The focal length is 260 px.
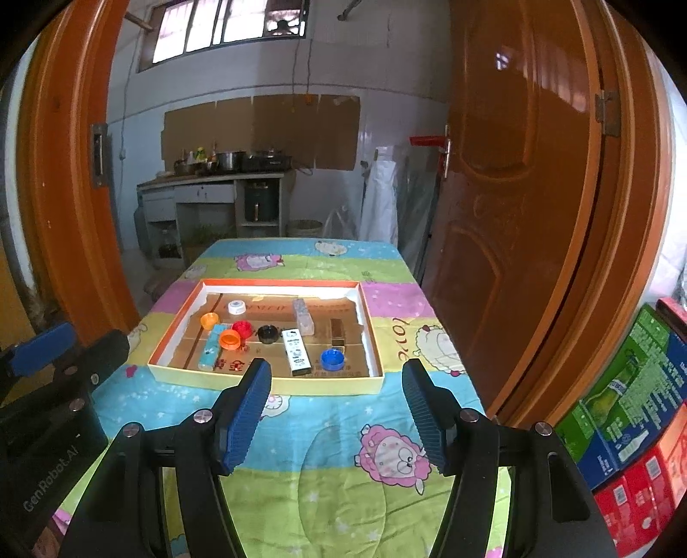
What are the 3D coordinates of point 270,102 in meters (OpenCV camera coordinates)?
(-0.565, -1.584, 1.723)

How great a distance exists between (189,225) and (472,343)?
209.4 centimetres

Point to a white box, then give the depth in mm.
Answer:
[297, 351], 343 mm

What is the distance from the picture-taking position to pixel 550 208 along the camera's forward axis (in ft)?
1.35

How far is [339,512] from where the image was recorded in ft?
0.59

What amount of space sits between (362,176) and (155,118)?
6.908 feet

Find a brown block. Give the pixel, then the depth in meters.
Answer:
(337, 332), 0.375 meters

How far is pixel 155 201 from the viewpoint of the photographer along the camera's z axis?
1.59m

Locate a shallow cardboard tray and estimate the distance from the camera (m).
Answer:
[286, 386], 0.286 m

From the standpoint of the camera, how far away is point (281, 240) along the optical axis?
743 millimetres

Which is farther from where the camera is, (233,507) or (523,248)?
(523,248)

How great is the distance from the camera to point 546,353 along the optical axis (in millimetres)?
460

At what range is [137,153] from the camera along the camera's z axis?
1.78 m

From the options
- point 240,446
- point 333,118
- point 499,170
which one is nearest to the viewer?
point 240,446

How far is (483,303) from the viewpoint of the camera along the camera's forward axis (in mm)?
727

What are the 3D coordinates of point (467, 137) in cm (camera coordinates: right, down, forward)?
(47.7, -57.8, 77.5)

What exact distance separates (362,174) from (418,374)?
223.4 cm

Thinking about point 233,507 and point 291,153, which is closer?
point 233,507

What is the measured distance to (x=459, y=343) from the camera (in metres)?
0.87

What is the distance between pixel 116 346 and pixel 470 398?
37.1 centimetres

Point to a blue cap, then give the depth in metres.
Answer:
(332, 358), 0.343 metres
